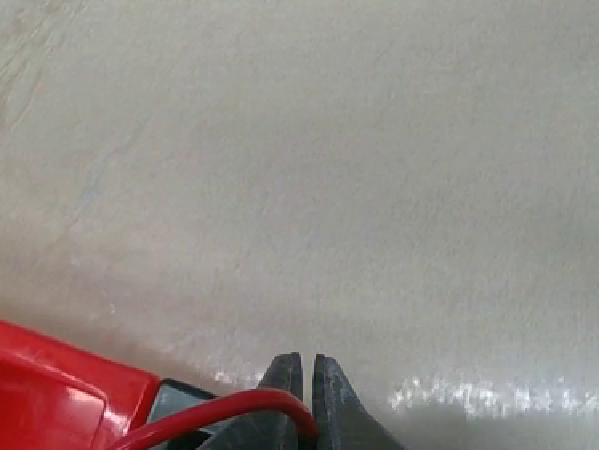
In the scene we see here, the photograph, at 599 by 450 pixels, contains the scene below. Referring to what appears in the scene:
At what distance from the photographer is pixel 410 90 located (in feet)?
0.826

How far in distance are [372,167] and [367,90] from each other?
3.3 cm

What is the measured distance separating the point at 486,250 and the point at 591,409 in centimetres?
6.5

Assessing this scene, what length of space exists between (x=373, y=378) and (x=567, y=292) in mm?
74

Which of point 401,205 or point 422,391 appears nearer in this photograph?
point 422,391

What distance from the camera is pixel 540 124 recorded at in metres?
0.237

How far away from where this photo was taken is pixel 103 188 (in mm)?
265

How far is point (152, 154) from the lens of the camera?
0.265 meters

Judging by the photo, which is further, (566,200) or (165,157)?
(165,157)

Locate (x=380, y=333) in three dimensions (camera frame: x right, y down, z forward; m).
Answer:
(0.029, 0.039, 0.223)

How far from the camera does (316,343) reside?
0.227 meters

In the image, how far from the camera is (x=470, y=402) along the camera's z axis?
210 millimetres

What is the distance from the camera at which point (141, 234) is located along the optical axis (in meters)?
0.255

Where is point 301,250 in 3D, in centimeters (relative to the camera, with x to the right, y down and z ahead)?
(0.1, 1.0, 23.9)

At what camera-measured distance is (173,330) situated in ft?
0.784

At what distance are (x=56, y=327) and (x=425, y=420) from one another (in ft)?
0.483

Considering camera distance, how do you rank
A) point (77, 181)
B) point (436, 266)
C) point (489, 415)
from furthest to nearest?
point (77, 181) > point (436, 266) > point (489, 415)

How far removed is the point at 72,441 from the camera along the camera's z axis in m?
0.229

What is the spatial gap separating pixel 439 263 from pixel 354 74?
3.35 inches

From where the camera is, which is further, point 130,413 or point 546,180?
point 546,180

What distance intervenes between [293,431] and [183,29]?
225mm

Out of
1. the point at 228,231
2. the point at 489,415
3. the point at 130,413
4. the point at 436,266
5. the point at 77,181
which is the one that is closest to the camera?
the point at 130,413

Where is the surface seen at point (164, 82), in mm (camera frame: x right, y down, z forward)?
(-57, -60, 275)
